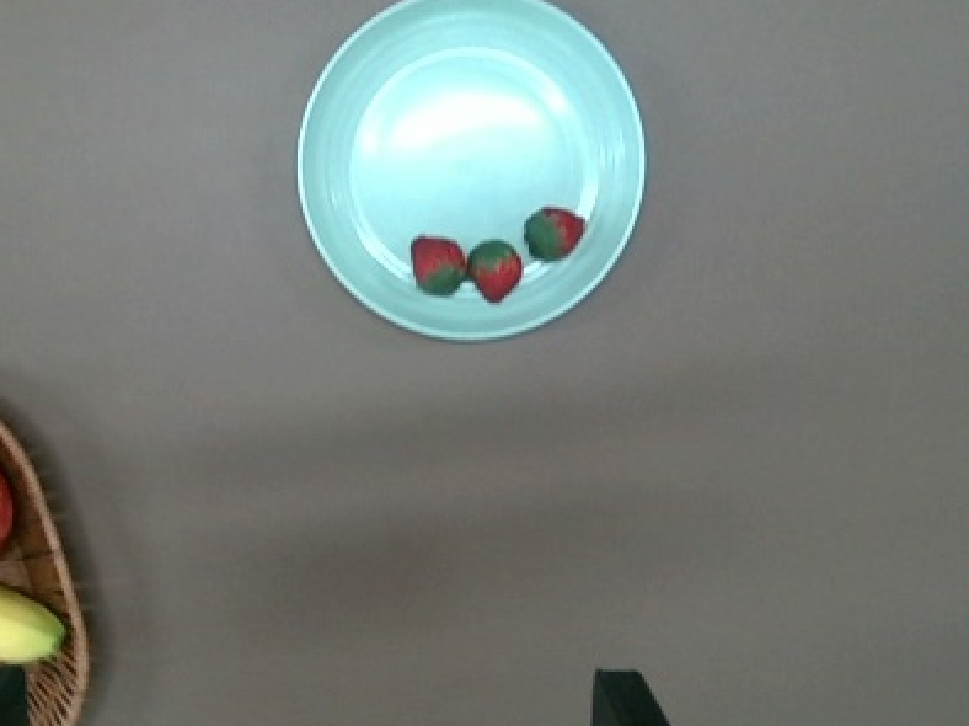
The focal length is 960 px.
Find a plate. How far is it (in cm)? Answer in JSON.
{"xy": [463, 111], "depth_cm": 55.7}
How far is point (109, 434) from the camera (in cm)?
59.1
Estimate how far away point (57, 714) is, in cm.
58.7
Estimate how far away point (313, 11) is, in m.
0.560
